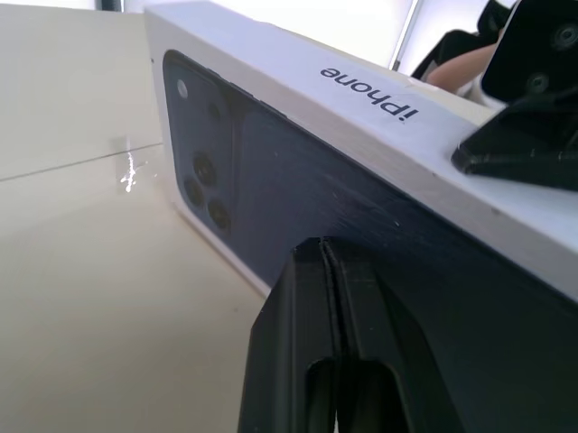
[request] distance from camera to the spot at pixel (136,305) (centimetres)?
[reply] 13.7 centimetres
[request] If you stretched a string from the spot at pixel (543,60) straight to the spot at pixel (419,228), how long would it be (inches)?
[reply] 4.2 inches
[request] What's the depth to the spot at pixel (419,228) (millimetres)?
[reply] 83 millimetres
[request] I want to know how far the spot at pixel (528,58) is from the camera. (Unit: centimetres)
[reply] 13.7 centimetres
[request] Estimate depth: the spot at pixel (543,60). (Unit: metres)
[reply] 0.135 metres
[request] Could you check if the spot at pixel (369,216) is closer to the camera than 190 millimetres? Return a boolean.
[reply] True
